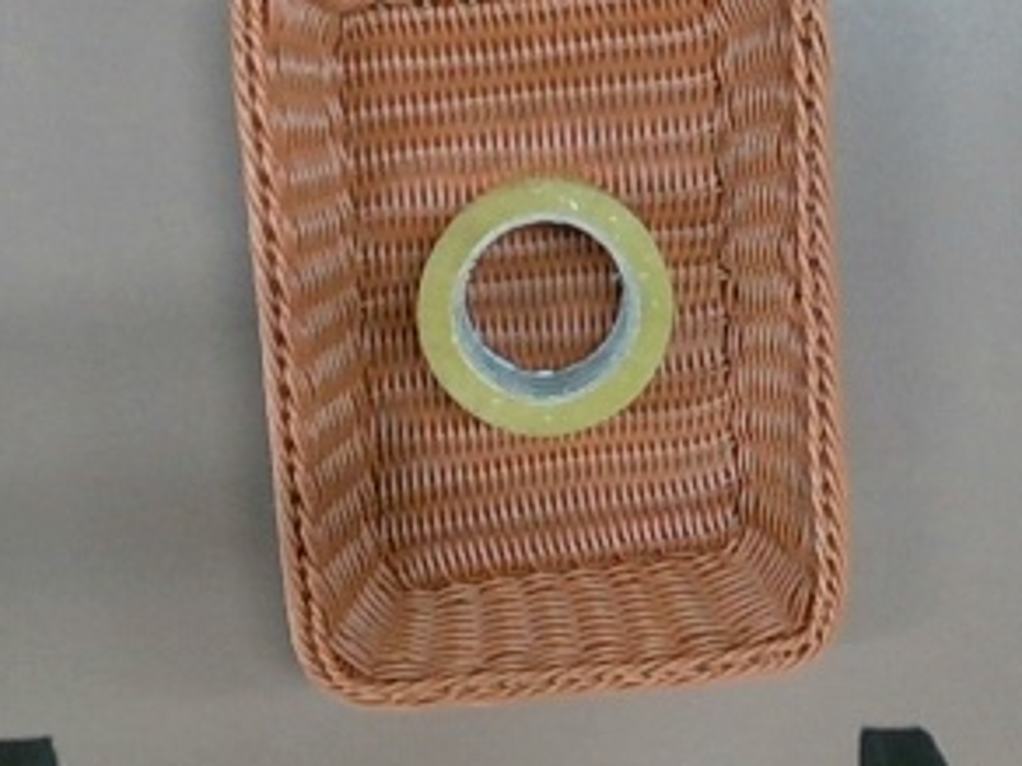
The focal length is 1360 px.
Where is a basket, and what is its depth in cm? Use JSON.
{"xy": [624, 47], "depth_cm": 61.8}
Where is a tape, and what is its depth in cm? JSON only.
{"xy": [530, 400], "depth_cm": 59.3}
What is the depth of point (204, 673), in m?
0.658
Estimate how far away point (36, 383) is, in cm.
63.8
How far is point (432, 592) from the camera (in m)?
0.651
